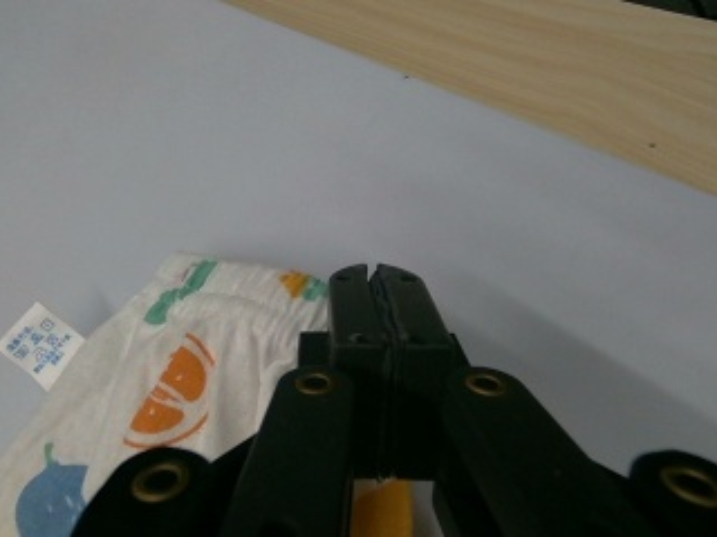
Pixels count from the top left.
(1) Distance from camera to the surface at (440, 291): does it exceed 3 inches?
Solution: Yes.
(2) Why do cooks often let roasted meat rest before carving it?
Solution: Resting helps the meat keep more of its juices when it is cut.
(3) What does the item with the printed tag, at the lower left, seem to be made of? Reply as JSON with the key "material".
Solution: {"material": "fabric"}
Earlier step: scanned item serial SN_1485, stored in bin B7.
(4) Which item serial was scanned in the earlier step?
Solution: The scanned item serial was SN_1485.
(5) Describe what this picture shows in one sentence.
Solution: A black gripper with closed jaws is held over a white, fruit-printed piece of clothing lying on a pale surface, with a light wood-look strip at the upper right.
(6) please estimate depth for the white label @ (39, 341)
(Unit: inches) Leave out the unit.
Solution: 7.0
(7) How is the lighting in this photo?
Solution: Rather dim, with soft shadows
